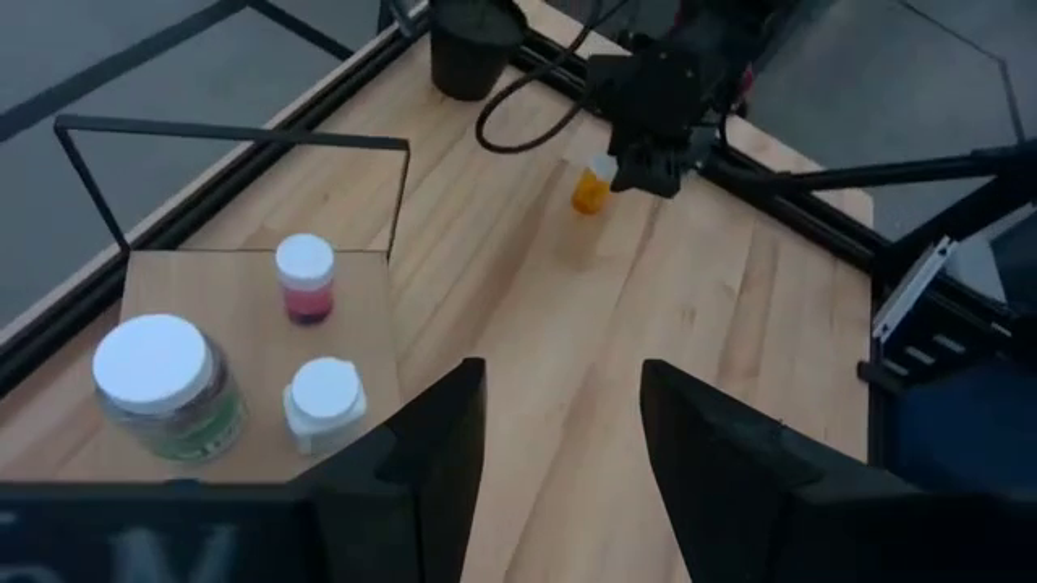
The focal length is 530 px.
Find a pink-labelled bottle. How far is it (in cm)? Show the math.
Position in the image: (303, 256)
Opposite edges: (279, 278), (332, 278)
Size in the image = 332 - 279 = 53 px
Actual size ~ 3.5 cm
Depth = focal length * actual size / size in the image = 530 * 3.5 / 53 = 35.0 cm
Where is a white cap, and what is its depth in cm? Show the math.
Position in the image: (153, 357)
Opposite edges: (129, 320), (173, 408)
Size in the image = sqrt((173 - 129)**2 + (408 - 320)**2) = 98 px
Actual size ~ 5.3 cm
Depth = focal length * actual size / size in the image = 530 * 5.3 / 98 = 28.7 cm
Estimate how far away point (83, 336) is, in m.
0.405
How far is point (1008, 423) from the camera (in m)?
1.040
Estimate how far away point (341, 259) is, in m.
0.458
